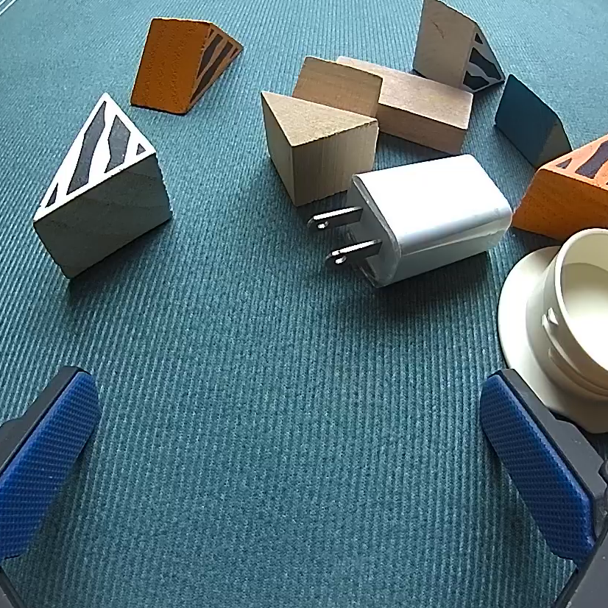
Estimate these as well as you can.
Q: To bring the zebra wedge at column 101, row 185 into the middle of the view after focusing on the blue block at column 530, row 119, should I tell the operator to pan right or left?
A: Left.
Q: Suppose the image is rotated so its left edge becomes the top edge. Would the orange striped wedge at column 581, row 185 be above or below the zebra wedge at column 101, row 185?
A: Below.
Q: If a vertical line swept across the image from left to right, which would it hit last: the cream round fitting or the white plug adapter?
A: The cream round fitting.
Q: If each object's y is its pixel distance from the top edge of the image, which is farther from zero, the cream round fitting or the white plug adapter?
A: The cream round fitting.
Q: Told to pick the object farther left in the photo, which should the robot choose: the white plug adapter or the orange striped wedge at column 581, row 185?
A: The white plug adapter.
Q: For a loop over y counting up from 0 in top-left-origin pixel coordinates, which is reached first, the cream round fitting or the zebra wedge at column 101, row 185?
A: The zebra wedge.
